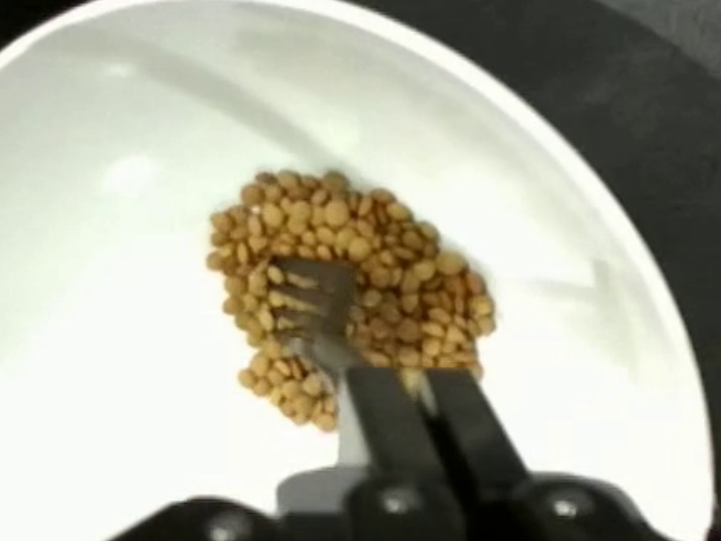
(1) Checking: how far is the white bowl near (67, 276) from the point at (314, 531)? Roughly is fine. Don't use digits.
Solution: One hundred sixty-five millimetres
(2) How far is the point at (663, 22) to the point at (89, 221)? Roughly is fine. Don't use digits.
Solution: One hundred twenty-nine millimetres
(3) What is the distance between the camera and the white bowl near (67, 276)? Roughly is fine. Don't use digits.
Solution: Two hundred seventy-nine millimetres
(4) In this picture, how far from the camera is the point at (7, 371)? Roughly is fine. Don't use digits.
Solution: Two hundred seventy-eight millimetres
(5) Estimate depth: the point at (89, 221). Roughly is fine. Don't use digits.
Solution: Two hundred seventy-five millimetres
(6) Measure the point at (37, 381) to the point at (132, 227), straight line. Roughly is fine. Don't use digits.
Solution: Forty-three millimetres
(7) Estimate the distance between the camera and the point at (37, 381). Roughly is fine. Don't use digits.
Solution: Two hundred eighty-two millimetres
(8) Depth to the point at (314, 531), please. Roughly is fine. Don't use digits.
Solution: One hundred twenty-nine millimetres
